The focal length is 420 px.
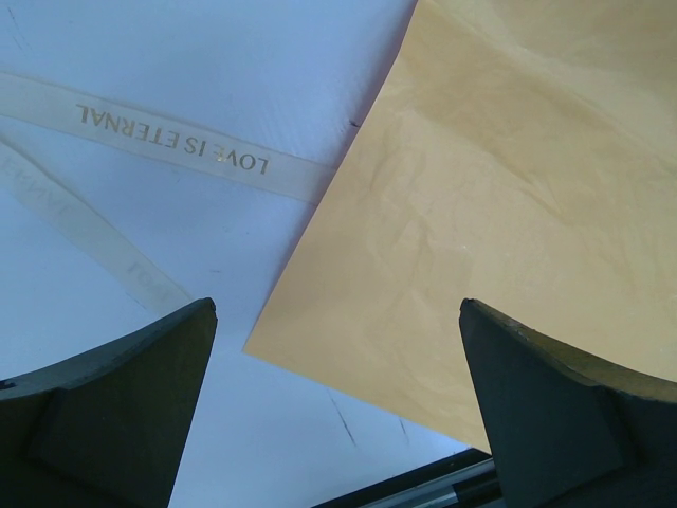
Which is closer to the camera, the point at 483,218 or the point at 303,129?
the point at 303,129

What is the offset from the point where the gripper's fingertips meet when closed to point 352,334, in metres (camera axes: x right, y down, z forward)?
(0.010, 0.035, 0.144)

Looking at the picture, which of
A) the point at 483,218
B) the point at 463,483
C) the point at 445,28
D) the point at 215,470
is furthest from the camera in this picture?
the point at 463,483

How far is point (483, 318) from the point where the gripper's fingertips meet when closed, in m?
0.051

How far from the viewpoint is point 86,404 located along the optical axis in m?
0.075

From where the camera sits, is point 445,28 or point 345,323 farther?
point 345,323

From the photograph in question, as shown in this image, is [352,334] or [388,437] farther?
[388,437]

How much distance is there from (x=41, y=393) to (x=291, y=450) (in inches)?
11.21

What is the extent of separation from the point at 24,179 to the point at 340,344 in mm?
223

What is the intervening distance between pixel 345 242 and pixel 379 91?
9.4 cm

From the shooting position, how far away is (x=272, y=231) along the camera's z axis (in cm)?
26.7

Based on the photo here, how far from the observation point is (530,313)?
0.297 m

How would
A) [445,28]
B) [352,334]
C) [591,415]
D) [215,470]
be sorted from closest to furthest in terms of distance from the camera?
[591,415], [445,28], [352,334], [215,470]

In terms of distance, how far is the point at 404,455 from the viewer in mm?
331

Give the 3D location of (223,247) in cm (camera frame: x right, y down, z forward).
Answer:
(-7.6, -0.9, 26.8)

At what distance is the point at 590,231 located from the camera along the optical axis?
0.281 meters

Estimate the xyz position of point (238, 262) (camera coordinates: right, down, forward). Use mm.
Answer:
(-67, 2, 272)

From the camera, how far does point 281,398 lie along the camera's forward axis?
0.306 meters

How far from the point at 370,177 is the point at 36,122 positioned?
19.8cm

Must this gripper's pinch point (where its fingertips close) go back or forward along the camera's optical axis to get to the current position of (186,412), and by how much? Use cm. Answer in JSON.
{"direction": "back", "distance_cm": 2.7}

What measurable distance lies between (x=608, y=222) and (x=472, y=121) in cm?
12.1

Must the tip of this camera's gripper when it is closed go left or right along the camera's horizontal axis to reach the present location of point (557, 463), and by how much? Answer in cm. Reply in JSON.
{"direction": "right", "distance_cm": 4.5}

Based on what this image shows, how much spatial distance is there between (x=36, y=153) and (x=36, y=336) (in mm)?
122

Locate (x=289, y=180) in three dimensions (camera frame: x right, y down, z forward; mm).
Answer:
(-32, -50, 258)

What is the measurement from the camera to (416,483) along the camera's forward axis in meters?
0.342

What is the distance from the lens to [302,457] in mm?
324

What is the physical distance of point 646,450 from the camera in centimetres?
5.9
